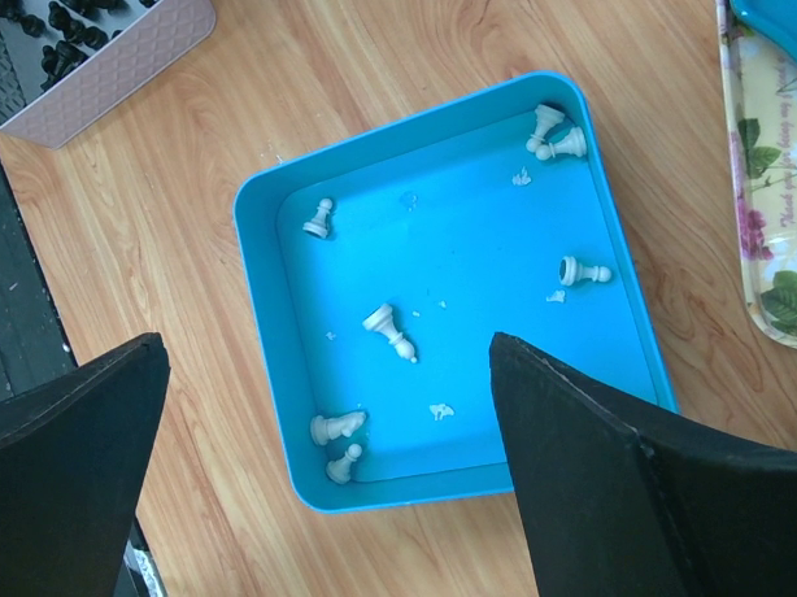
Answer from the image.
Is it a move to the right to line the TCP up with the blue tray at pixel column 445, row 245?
Yes

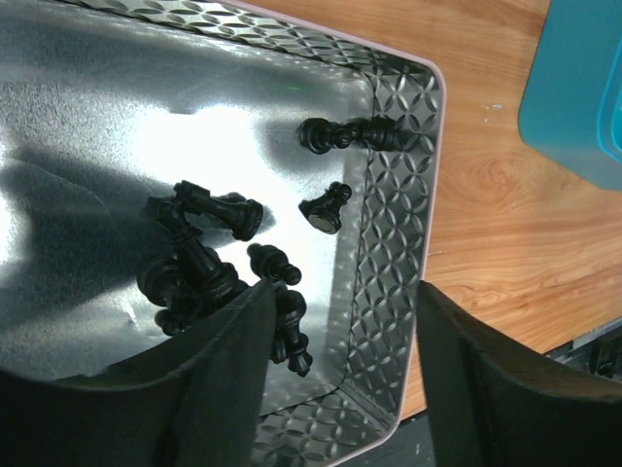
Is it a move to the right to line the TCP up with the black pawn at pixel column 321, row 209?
No

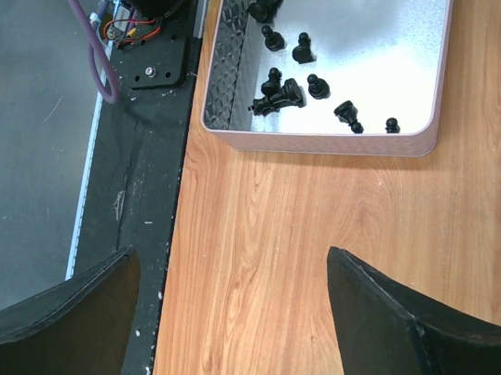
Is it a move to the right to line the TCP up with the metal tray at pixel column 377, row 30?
Yes

